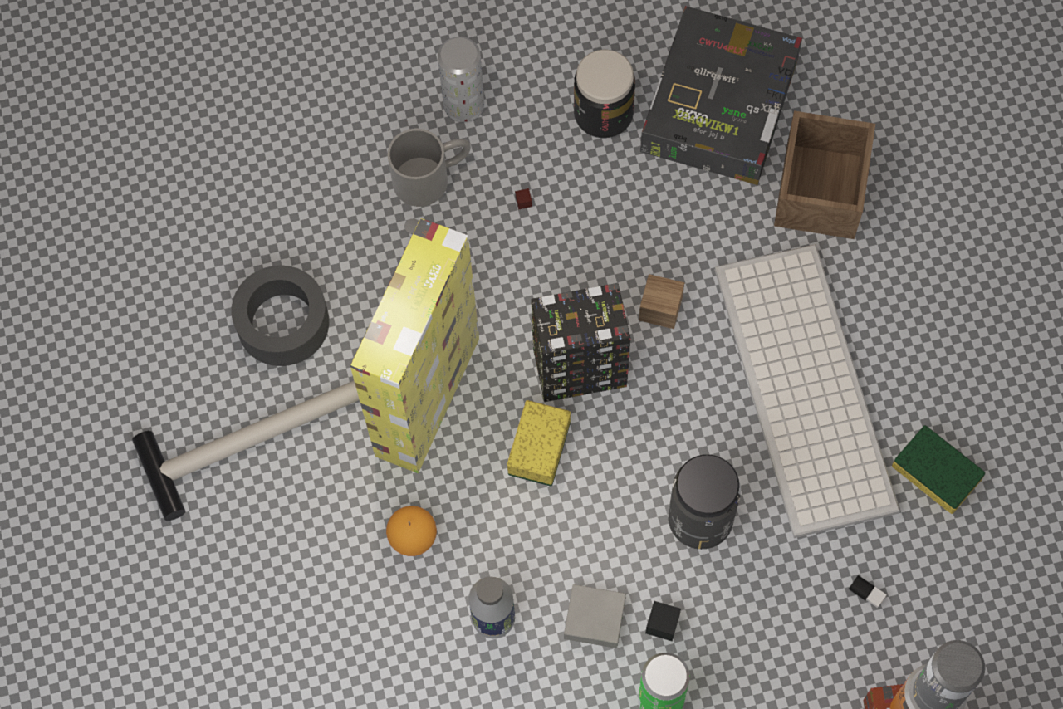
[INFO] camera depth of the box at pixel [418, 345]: 2.2 m
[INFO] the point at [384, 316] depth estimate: 2.2 m
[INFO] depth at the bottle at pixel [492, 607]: 2.3 m
